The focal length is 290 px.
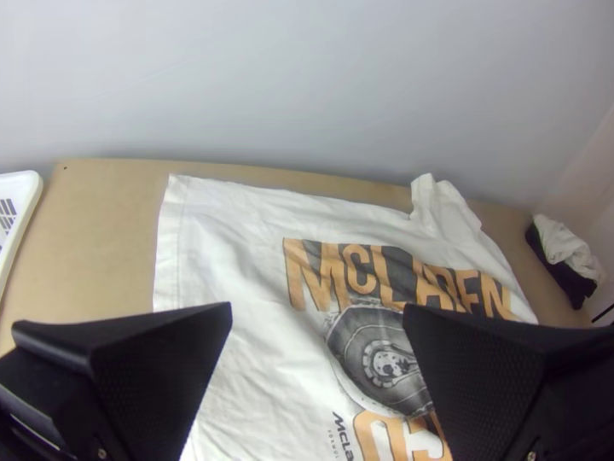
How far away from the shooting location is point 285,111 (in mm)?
519

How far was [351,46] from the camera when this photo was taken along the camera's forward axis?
43.8cm

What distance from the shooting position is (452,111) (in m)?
0.565

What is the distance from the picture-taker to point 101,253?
0.290 metres

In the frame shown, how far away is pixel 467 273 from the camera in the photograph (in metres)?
0.438

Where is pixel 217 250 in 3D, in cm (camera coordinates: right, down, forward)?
(-10.8, 2.4, 34.6)

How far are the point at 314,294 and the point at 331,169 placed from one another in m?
0.368

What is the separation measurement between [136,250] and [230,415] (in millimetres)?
214

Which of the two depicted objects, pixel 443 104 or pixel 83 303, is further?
pixel 443 104

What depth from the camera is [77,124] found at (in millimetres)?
424

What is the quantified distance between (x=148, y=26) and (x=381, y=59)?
413 mm

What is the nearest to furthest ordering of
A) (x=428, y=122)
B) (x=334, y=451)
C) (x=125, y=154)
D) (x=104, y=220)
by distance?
(x=334, y=451) < (x=104, y=220) < (x=125, y=154) < (x=428, y=122)

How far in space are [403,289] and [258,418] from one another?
253 millimetres

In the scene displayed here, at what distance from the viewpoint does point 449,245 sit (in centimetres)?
47.0

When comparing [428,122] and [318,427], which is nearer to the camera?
[318,427]

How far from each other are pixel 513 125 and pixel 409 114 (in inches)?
13.60

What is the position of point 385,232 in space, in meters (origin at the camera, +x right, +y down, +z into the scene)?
(0.123, 0.003, 0.454)

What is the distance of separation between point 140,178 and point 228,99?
213mm

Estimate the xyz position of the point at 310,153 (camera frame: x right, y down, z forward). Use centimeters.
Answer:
(0.7, -16.1, 60.1)

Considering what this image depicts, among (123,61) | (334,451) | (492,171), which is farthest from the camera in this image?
(492,171)

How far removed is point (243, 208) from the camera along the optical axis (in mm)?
401

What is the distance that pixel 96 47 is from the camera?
1.098 feet

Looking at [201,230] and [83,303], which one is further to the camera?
[201,230]
